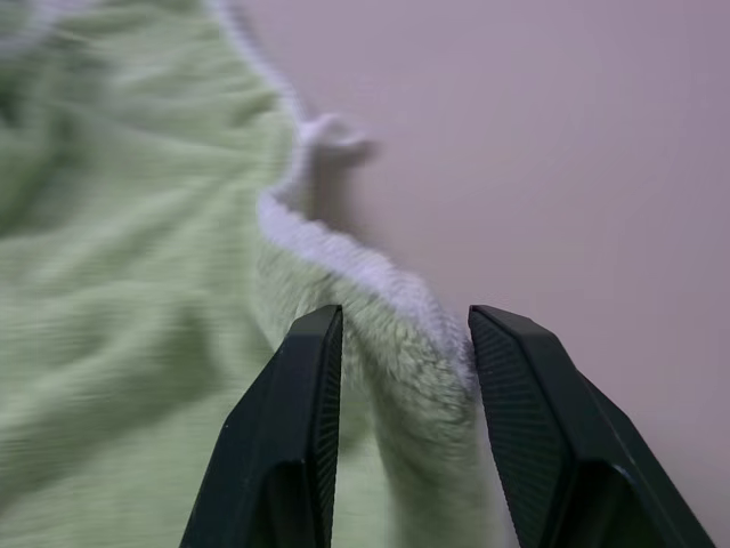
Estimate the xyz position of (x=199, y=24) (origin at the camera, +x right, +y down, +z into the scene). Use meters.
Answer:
(-0.102, -0.161, 0.286)

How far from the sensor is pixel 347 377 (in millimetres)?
102

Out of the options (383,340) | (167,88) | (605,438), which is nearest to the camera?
(605,438)

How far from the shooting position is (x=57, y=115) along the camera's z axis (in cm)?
22.4

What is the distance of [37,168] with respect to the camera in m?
0.20

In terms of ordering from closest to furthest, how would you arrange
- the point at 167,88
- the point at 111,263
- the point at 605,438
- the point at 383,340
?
the point at 605,438
the point at 383,340
the point at 111,263
the point at 167,88

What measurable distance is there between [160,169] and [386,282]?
0.494ft

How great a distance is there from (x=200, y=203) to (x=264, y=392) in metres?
0.14

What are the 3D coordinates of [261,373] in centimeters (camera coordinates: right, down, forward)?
(-1.5, 1.6, 7.2)

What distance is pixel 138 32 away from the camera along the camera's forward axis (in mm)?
276

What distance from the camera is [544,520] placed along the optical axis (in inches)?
2.52

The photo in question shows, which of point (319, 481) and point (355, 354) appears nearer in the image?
point (319, 481)

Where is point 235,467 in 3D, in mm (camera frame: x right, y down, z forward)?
(-16, 26, 59)

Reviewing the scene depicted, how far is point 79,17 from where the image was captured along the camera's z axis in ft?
0.88

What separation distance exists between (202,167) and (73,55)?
0.420ft

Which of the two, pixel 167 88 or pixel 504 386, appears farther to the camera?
pixel 167 88

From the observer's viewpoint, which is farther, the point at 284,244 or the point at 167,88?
the point at 167,88

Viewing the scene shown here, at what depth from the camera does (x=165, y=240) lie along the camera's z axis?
175 mm

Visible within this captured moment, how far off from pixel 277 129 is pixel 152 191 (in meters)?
0.06

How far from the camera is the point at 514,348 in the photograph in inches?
2.96

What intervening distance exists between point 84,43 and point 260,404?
11.12 inches

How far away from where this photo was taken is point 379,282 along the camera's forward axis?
0.10m

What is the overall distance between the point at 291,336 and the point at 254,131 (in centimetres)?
15.5
